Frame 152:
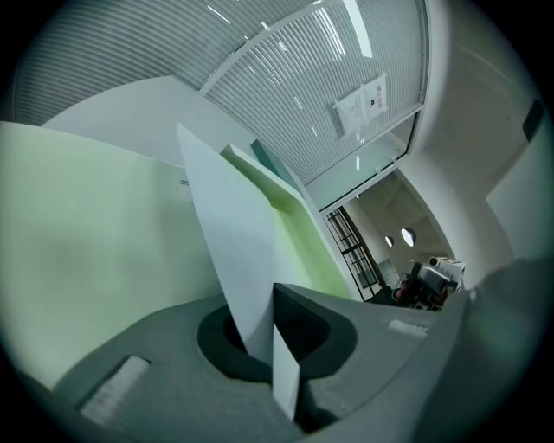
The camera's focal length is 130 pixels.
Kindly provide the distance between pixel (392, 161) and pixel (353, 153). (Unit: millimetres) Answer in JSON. {"answer_mm": 1124}
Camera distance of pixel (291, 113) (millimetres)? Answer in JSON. {"answer_mm": 599}
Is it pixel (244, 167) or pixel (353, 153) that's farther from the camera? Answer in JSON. {"answer": "pixel (353, 153)"}
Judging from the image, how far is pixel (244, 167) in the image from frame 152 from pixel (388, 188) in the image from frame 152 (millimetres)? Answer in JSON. {"answer_mm": 5079}
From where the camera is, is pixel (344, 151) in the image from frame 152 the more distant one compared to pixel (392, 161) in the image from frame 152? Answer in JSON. {"answer": false}
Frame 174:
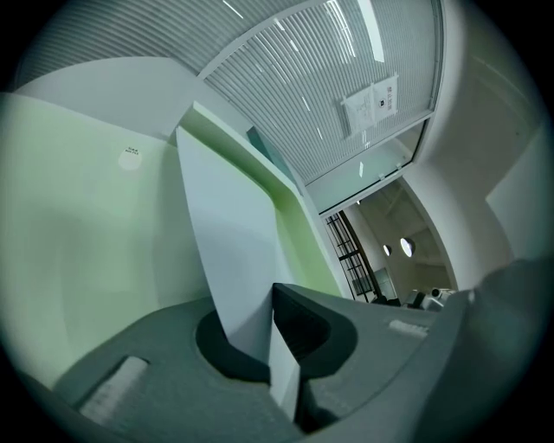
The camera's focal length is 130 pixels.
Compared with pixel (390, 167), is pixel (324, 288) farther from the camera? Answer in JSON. {"answer": false}
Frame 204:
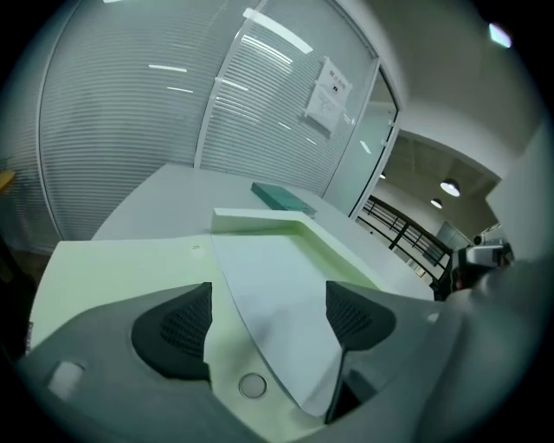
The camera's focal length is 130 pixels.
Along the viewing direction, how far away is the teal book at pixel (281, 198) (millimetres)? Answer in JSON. {"answer_mm": 464}
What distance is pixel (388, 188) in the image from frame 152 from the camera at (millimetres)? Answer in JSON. {"answer_mm": 3479}
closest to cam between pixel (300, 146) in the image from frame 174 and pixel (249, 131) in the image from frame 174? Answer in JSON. {"answer": "pixel (249, 131) in the image from frame 174"}
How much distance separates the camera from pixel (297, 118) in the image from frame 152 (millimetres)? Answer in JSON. {"answer_mm": 636}
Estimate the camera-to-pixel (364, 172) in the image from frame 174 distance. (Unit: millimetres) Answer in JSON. {"answer_mm": 1325}
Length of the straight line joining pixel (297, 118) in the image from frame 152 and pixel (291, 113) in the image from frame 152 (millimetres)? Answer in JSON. {"answer_mm": 53}
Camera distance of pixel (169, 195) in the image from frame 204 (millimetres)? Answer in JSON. {"answer_mm": 288}
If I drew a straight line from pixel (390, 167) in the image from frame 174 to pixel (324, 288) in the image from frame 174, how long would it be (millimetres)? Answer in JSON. {"answer_mm": 2046}
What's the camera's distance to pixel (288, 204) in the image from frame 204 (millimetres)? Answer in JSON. {"answer_mm": 432}
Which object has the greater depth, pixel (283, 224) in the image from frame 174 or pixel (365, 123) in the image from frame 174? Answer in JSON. {"answer": "pixel (365, 123) in the image from frame 174"}
